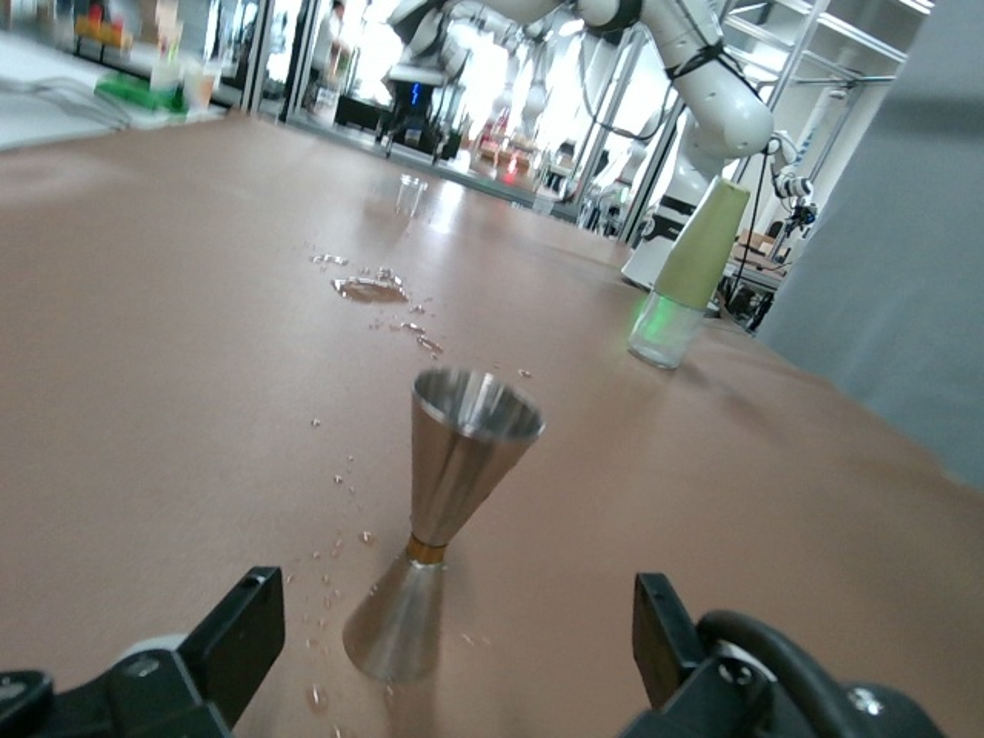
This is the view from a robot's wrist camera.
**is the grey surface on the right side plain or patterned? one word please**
plain

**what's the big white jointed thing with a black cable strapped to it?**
a robot arm

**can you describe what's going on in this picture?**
a black gripper is reaching over a brown tabletop where a shiny metal object stands upright, with liquid spilled around it. further back there's a small clear glass and a clear container with a tall green tapered top. behind the table are white robot arms and metal framing in a bright lab-like space.

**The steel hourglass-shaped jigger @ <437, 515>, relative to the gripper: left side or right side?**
left

